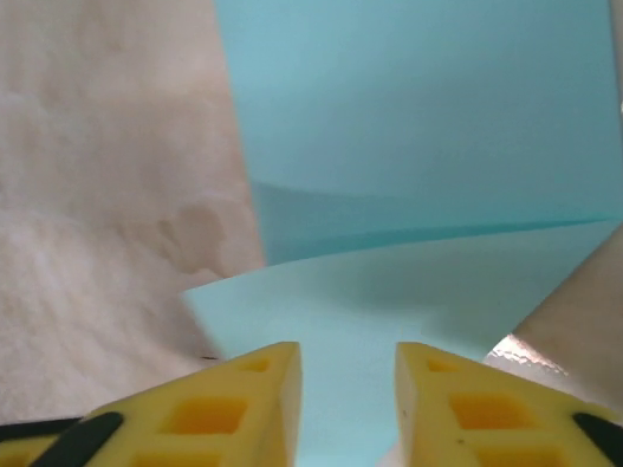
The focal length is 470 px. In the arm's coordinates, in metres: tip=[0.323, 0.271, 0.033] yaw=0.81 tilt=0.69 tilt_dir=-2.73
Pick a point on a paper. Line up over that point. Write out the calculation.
Paper: at (416, 112)
Going straight down, the gripper lands at: (410, 317)
Gap right in the image ≈ 0.001 m
Gap up in the image ≈ 0.049 m
Image right, in the arm's axes = (cos(yaw), sin(yaw)) = (cos(0.81), sin(0.81)) = (0.689, 0.724)
Image up, in the arm's axes = (-sin(yaw), cos(yaw)) = (-0.724, 0.689)
Move = gap right × image right + gap up × image up = 0.001 × (0.689, 0.724) + 0.049 × (-0.724, 0.689) = (-0.035, 0.034) m
New position = tip + move = (0.323, 0.271) + (-0.035, 0.034) = (0.288, 0.305) m
Length of the move = √((-0.035)² + 0.034²) = 0.049 m
Lined up before the move (within 0.02 m)? 0.049 ≥ 0.02, so no
